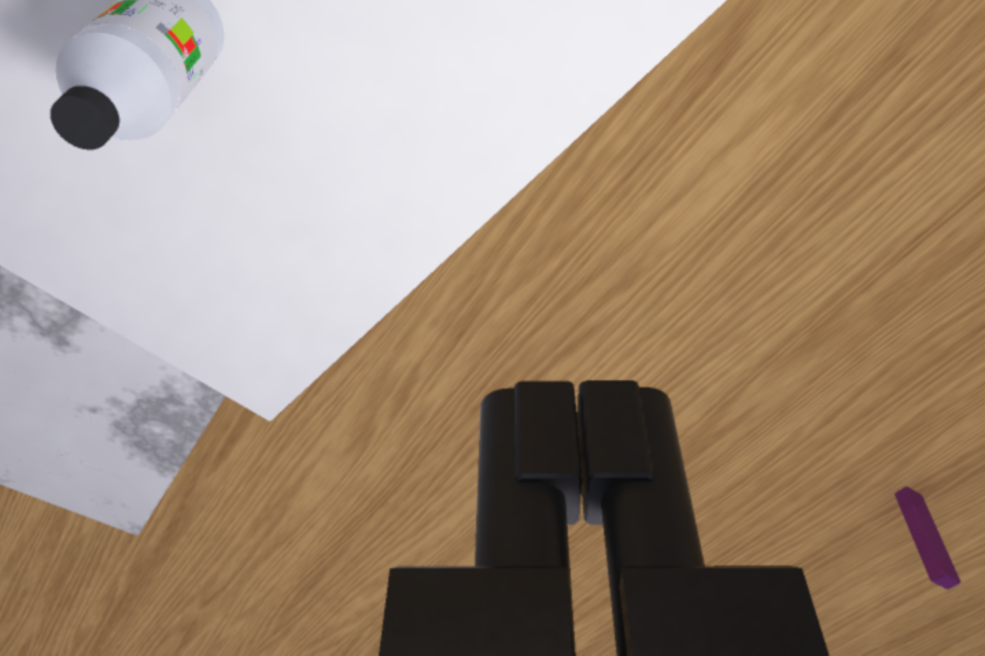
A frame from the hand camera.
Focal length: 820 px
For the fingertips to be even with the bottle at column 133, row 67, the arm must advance 0.317 metres.
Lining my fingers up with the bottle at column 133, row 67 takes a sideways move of 0.211 metres left.
